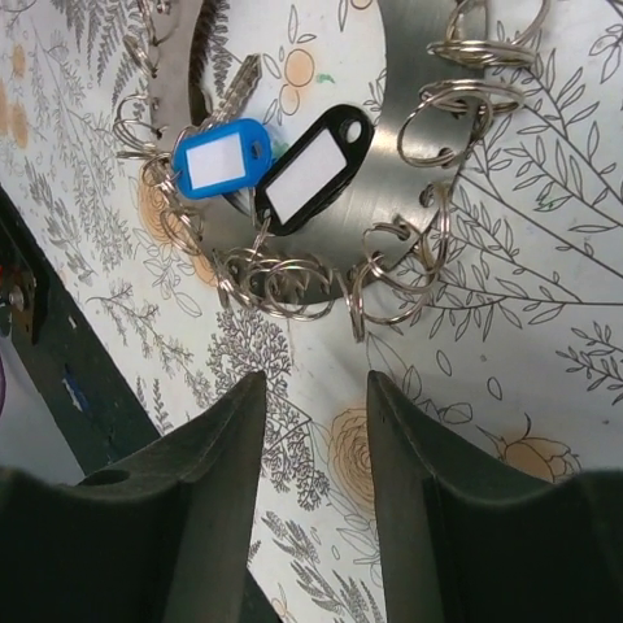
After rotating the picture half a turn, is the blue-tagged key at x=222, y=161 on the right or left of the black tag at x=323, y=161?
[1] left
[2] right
[2]
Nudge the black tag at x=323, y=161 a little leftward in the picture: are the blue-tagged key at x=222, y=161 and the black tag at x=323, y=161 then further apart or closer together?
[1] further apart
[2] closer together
[2]
